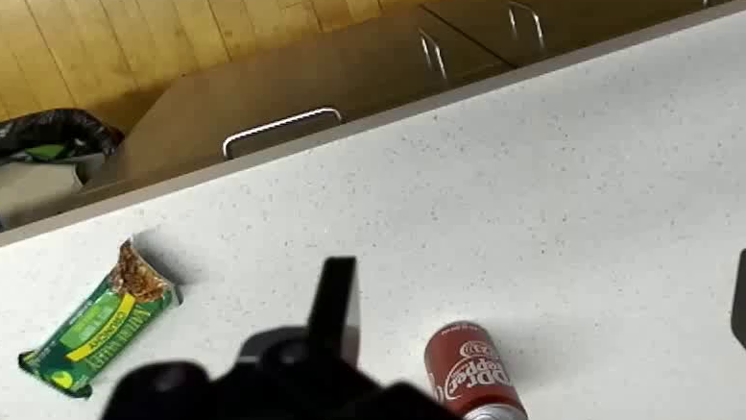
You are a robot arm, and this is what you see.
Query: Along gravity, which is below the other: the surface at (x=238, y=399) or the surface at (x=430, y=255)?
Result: The surface at (x=430, y=255).
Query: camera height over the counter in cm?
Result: Approx. 46.8 centimeters.
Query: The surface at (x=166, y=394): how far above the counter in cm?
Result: Approx. 37.8 centimeters.
